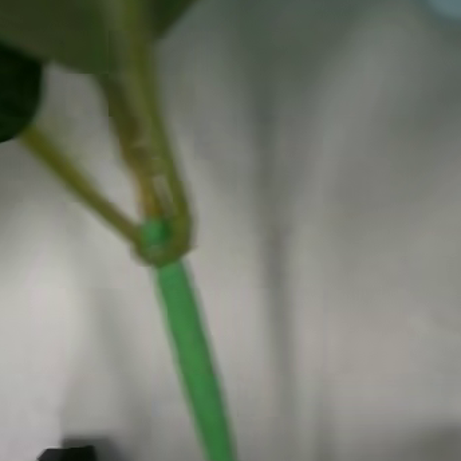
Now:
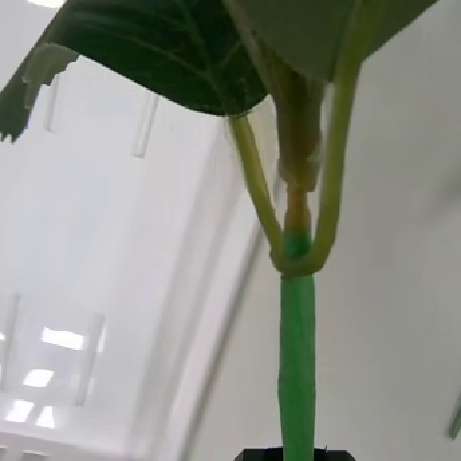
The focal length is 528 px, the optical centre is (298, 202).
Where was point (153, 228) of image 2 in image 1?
out of view
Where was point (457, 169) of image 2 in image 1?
[441, 18]
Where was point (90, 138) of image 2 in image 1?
out of view
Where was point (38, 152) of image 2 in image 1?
out of view
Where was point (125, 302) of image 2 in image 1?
out of view
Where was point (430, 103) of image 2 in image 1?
out of view
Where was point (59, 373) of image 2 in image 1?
out of view
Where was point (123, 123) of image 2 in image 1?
out of view
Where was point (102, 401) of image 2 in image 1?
out of view
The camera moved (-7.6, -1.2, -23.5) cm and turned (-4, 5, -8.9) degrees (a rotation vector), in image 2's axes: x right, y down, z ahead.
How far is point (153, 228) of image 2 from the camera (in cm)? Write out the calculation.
Match in image 1: out of view, so can't triangulate
Depth ≈ 30.8 cm
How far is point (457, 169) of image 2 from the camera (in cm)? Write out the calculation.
Match in image 1: (441, 18)
Lens distortion: small
Without the rotation = (441, 18) rotated by (4, -5, 8.9) degrees = (425, 1)
Shift in y = 1 - 169 = -168 px
Pixels from centre = 1 - 202 = -201 px
Depth = (focal length × move down - pixels from centre × move ahead) / shift = (528 × (-1.2) - (-201) × (-23.5)) / (-168) = (-633.6 - 4723.5) / (-168) = -5357.1 / (-168) = 31.9 cm
